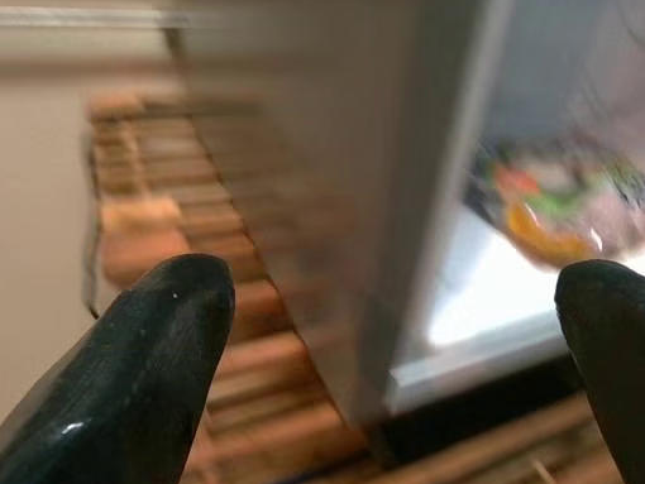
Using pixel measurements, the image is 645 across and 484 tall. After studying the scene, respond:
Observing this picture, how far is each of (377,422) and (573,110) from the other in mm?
371

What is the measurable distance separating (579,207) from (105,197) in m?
0.303

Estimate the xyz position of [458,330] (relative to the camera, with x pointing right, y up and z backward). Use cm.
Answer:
(6.4, -4.2, -23.7)

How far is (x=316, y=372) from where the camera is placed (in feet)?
0.835

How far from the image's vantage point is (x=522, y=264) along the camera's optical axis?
27.7cm

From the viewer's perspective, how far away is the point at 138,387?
6.3 cm

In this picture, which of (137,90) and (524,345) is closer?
(524,345)

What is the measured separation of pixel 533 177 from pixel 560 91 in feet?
0.657

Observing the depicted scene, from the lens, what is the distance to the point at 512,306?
25.3 cm

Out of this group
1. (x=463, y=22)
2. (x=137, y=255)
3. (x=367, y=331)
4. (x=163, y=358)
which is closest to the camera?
(x=163, y=358)

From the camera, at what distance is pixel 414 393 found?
0.230 m

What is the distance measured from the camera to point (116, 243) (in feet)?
1.047

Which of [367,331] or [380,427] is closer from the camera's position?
[367,331]

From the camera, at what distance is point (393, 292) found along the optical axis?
0.590ft

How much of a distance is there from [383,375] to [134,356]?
5.93 inches

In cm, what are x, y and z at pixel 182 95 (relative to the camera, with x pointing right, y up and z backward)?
(-13.1, 13.8, -48.7)

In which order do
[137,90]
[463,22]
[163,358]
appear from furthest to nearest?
[137,90] → [463,22] → [163,358]

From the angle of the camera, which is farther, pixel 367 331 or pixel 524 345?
pixel 524 345

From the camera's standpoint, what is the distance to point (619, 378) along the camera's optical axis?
7.7 cm

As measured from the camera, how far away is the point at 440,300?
0.252 meters

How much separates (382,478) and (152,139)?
33.5cm

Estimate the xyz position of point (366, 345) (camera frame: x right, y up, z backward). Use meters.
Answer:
(0.017, -0.041, -0.200)
